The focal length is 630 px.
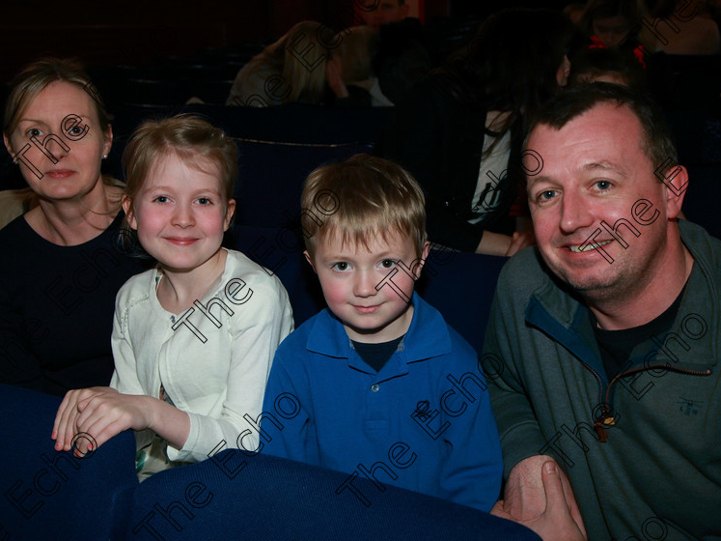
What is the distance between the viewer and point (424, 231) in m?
1.46

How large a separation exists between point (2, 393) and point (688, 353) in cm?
120

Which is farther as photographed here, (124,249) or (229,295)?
(124,249)

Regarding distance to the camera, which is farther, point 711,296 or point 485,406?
point 485,406

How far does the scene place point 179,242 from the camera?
145 centimetres

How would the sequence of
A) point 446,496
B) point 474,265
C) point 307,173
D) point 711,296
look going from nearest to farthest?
point 711,296
point 446,496
point 474,265
point 307,173

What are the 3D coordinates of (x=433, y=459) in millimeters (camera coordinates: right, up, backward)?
(158, -408, -1364)

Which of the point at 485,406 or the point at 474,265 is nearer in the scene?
the point at 485,406

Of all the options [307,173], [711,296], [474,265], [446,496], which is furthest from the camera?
[307,173]

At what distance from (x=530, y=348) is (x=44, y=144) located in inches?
53.7

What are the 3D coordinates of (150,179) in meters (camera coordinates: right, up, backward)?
(-0.50, 0.22, -1.49)

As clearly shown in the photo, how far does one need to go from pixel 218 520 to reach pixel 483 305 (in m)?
0.90

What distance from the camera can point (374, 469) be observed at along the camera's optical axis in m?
1.36

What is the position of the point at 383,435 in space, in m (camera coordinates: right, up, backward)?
(0.05, -0.36, -1.36)

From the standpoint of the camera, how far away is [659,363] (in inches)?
45.1

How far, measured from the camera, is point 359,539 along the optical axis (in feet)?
2.78

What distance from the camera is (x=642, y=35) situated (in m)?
3.71

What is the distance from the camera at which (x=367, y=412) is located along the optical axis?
136 centimetres

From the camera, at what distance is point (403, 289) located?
1.35m

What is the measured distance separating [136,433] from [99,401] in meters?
0.38

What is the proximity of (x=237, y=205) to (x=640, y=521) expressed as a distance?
147cm

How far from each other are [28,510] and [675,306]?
3.97 feet

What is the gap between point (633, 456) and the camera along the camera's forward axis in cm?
122
